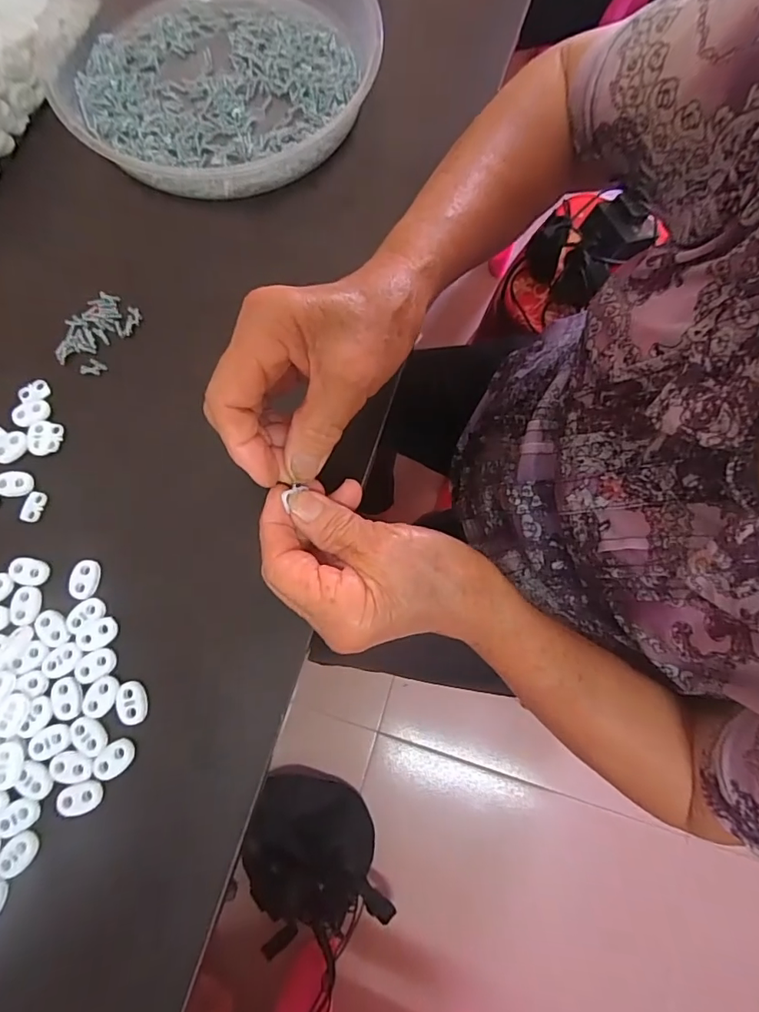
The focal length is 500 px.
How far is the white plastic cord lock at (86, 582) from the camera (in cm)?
29.0
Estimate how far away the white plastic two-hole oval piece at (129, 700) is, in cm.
27.3
